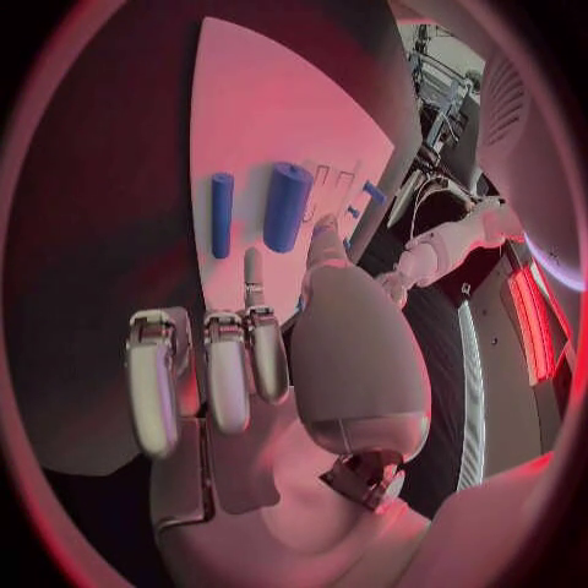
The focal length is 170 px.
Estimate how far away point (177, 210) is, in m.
0.091
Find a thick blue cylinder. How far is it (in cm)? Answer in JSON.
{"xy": [289, 206], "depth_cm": 12.3}
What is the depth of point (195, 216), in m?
0.101
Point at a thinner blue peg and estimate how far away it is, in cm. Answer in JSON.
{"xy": [222, 214], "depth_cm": 9.8}
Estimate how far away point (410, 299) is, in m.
1.312
